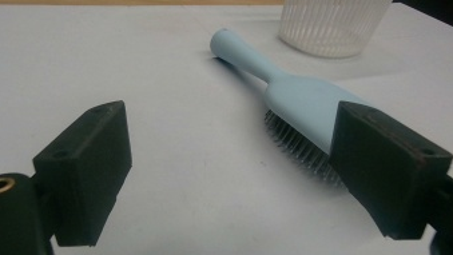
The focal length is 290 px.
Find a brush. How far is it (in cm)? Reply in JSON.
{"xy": [302, 98], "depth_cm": 21.9}
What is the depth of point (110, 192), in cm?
8.9
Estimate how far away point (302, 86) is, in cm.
23.3
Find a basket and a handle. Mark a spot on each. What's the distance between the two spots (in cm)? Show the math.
Basket: at (336, 8), depth ≈ 32.5 cm
Handle: at (231, 48), depth ≈ 29.5 cm
Gap in the image plane ≈ 13.1 cm
Depth gap = 32.5 - 29.5 = 3.0 cm
Total distance = sqrt(gap in the image plane^2 + depth gap^2) = sqrt(13.1^2 + 3.0^2) = 13.4 cm
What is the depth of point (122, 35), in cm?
33.6
